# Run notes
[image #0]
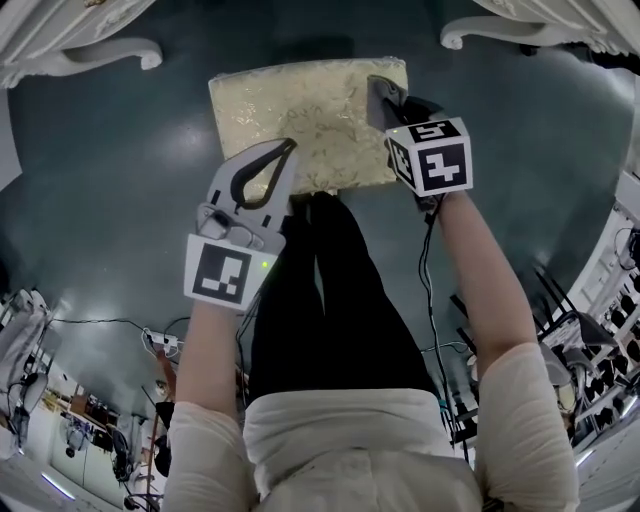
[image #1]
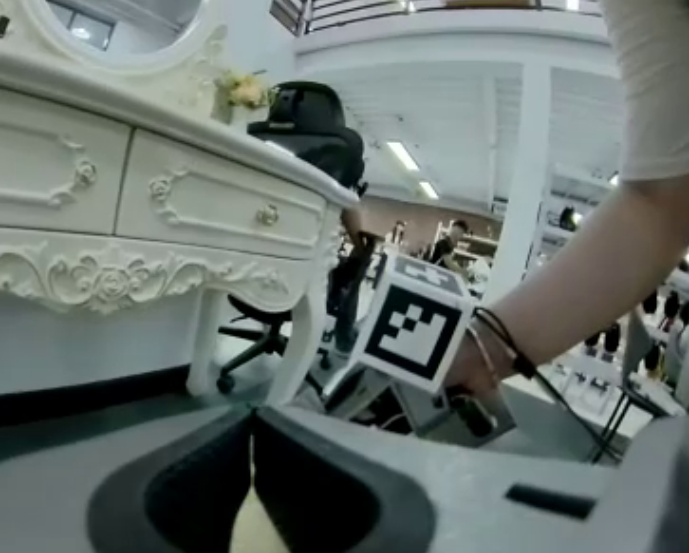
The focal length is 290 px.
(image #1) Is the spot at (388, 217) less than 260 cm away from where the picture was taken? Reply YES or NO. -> NO
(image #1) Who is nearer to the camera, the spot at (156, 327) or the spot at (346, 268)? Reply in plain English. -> Looks like the spot at (156, 327).
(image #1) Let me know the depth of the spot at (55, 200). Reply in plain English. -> It's 17 cm away.
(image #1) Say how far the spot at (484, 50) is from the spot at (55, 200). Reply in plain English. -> About 294 cm.
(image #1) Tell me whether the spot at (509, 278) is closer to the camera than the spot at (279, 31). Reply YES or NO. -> YES
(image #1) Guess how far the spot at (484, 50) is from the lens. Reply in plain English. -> Its depth is about 199 cm.
